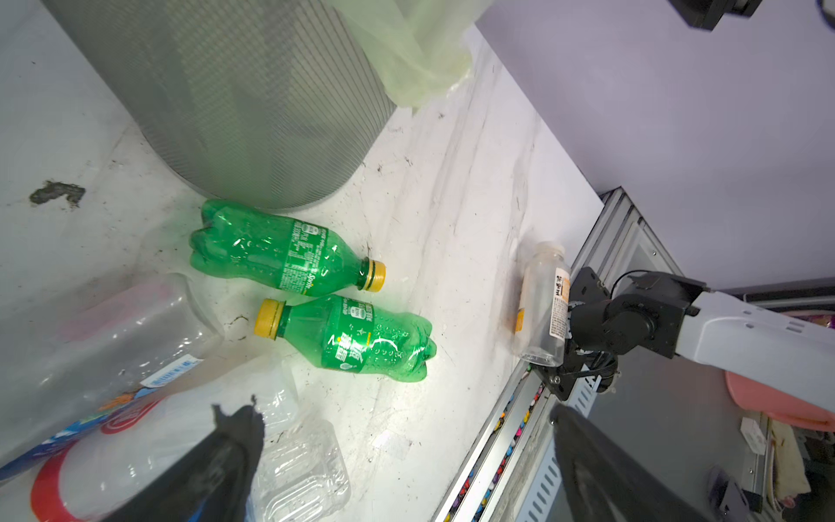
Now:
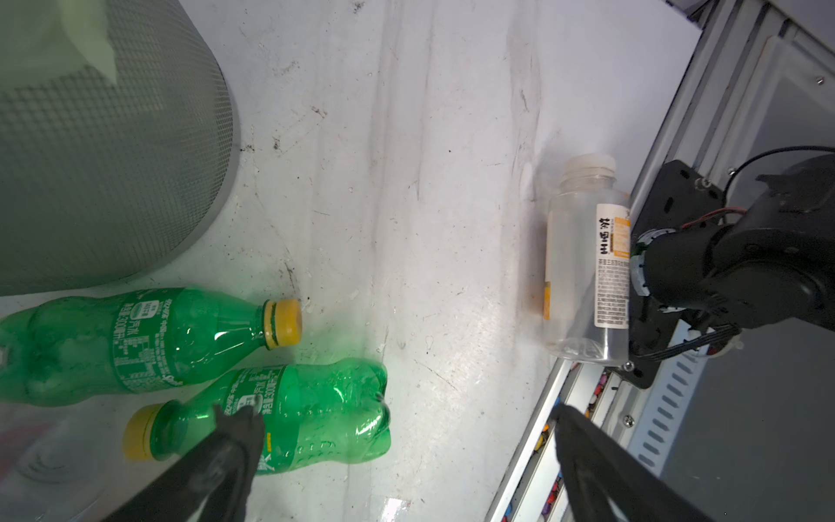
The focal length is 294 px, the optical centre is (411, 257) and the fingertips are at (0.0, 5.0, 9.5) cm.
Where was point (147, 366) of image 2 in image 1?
[305, 263]
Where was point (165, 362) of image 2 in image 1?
[317, 265]
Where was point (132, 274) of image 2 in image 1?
[277, 208]
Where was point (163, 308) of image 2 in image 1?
[321, 232]
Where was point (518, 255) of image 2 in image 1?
[504, 291]
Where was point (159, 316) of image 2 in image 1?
[320, 236]
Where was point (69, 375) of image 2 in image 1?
[254, 250]
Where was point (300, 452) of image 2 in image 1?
[373, 359]
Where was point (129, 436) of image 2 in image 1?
[262, 313]
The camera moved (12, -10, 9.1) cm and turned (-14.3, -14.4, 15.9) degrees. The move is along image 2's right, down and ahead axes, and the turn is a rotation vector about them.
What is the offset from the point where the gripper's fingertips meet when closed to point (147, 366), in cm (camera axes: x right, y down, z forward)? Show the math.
Same point in image 1: (305, 263)
Lens distortion: small
Without the rotation = (305, 263) rotated by (14.3, 14.4, -15.9) degrees = (377, 209)
Shift in x = 377 - 147 = 230 px
Pixels from centre = 377 - 411 = -34 px
Depth = (focal length * move right - pixels from centre * move ahead) / shift = (294 * 12 - (-34) * 9.1) / 230 = (3528 - (-309.4)) / 230 = 3837.4 / 230 = 16.7 cm
Right of the camera ~ -15.0 cm
Down from the camera ~ 5.9 cm
From the fingertips = (right, down, depth) - fingertips = (-15.0, 5.9, 16.7) - (0.0, 5.0, 9.5) = (-15.0, 0.9, 7.2) cm
Is that point where the fingertips would close? no
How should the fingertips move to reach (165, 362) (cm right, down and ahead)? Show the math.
Same point in image 1: (317, 265)
Lens distortion: small
Without the rotation = (317, 265) rotated by (14.3, 14.4, -15.9) degrees = (388, 207)
Shift in x = 388 - 165 = 223 px
Pixels from centre = 388 - 411 = -23 px
Depth = (focal length * move right - pixels from centre * move ahead) / shift = (294 * 12 - (-23) * 9.1) / 223 = (3528 - (-209.3)) / 223 = 3737.3 / 223 = 16.8 cm
Right of the camera ~ -14.1 cm
Down from the camera ~ 5.7 cm
From the fingertips = (right, down, depth) - fingertips = (-14.1, 5.7, 16.8) - (0.0, 5.0, 9.5) = (-14.1, 0.7, 7.3) cm
Is that point where the fingertips would close? no
